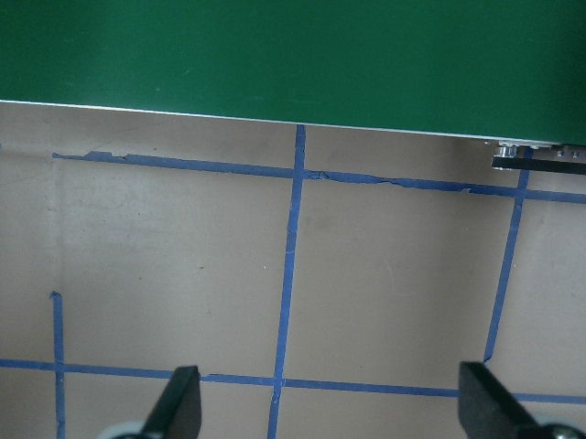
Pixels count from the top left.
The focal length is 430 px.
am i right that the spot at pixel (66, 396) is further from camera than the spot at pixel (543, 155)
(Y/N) Y.
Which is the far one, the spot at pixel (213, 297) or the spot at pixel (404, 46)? spot at pixel (213, 297)
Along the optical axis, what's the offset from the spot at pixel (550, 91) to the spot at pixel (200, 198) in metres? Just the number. 0.082
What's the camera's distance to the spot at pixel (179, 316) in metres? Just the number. 0.471
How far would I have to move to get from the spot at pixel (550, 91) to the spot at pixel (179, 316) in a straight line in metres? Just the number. 0.423
